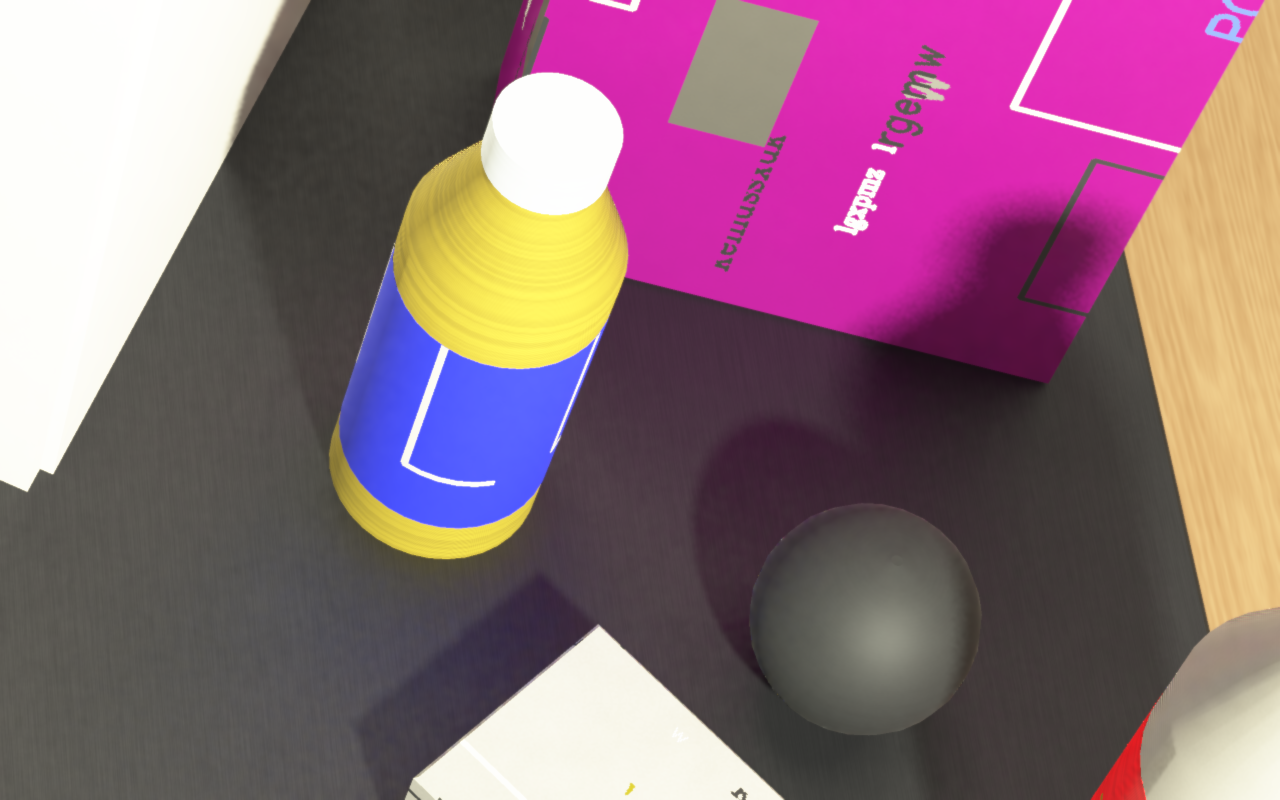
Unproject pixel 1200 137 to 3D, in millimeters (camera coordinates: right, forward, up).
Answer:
(285, 2254, 133)

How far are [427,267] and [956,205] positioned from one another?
0.162 metres

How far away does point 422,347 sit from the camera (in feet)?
3.398

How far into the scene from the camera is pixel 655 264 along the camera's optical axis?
3.789ft

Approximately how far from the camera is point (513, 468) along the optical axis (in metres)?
1.073

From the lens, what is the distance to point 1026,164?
1100 millimetres

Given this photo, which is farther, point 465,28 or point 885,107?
point 465,28

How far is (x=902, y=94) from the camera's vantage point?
1.085 meters

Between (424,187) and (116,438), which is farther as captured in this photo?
(116,438)

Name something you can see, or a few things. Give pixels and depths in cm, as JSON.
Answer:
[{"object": "ball", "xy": [865, 619], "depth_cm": 105.9}]

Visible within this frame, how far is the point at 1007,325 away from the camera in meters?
1.156

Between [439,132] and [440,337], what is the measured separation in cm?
15.6

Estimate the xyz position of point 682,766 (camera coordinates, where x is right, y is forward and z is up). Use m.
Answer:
(0.010, 1.051, -0.087)

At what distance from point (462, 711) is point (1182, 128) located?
225mm

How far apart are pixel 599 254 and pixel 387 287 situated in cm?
5.7

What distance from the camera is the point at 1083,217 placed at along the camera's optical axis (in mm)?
1114

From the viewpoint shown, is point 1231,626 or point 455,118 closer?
point 1231,626

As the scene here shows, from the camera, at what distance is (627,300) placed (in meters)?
1.158
